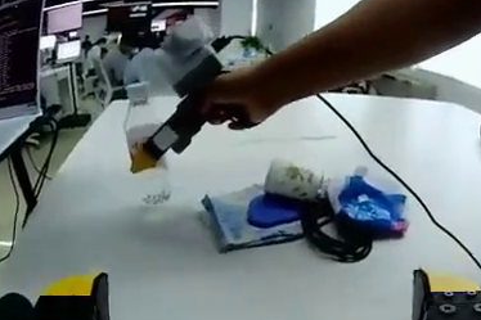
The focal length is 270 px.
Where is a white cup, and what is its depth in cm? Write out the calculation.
Pixel: (290, 180)
Edge pixels: (266, 174), (323, 186)
Size in the image = √((323 − 266)² + (186 − 174)²) = 58 px
Real size ≈ 9.1 cm
Depth = focal length × real size ÷ size in the image = 270 × 9.1 ÷ 58 = 42.4 cm
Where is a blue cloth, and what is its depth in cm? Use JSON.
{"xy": [226, 210], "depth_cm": 40.8}
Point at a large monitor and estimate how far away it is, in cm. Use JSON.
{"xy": [63, 19], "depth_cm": 241.8}
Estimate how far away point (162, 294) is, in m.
0.271
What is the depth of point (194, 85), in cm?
30.0
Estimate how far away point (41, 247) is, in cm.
30.0
